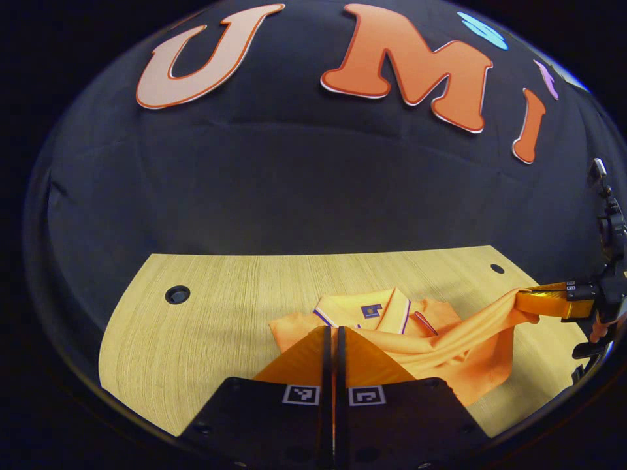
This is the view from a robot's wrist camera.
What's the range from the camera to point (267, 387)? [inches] 2.4 in.
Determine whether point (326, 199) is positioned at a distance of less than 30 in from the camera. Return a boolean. True
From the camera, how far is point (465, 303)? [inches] 13.2 in.
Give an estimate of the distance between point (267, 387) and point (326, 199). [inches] 15.0 in.
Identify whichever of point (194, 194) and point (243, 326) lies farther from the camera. Point (194, 194).
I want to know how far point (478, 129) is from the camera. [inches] 11.8 in.
